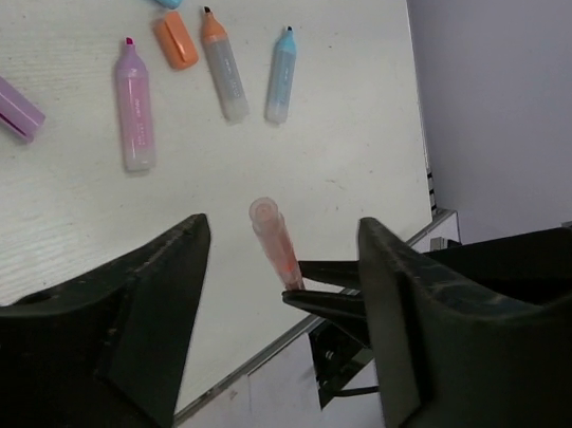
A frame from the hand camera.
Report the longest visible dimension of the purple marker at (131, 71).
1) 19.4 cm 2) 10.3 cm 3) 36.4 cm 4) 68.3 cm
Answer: 2) 10.3 cm
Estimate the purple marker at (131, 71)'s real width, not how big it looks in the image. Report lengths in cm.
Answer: 2.3 cm.
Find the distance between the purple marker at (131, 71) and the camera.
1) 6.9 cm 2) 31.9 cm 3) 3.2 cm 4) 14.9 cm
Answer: 2) 31.9 cm
